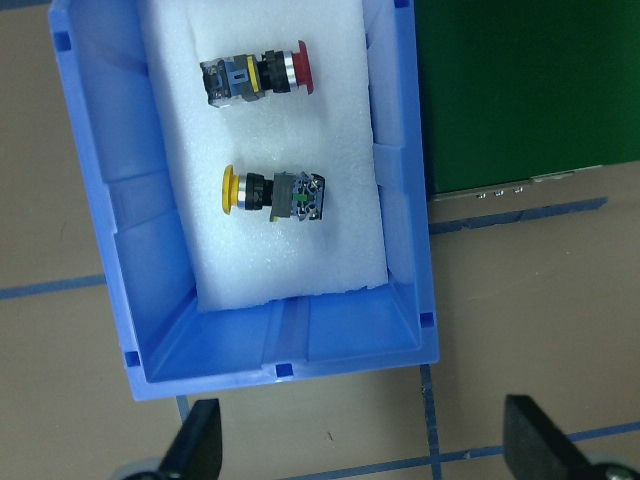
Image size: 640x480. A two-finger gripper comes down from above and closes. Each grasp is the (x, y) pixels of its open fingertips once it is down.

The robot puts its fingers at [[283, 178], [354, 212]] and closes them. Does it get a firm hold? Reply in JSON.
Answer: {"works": false, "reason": "finger_hits_object"}

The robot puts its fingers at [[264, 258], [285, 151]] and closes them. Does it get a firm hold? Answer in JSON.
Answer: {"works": false, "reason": "blocked"}

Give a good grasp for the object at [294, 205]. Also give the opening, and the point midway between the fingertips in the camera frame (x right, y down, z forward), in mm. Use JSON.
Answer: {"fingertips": [[220, 183], [329, 207]], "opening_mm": 90, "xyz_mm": [-40, -36, 377]}

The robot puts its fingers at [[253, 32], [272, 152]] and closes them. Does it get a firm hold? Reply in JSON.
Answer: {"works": false, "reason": "blocked"}

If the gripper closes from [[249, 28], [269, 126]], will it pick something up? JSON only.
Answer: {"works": false, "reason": "blocked"}

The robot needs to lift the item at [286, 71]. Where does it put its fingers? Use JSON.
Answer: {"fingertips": [[202, 86], [317, 67]]}

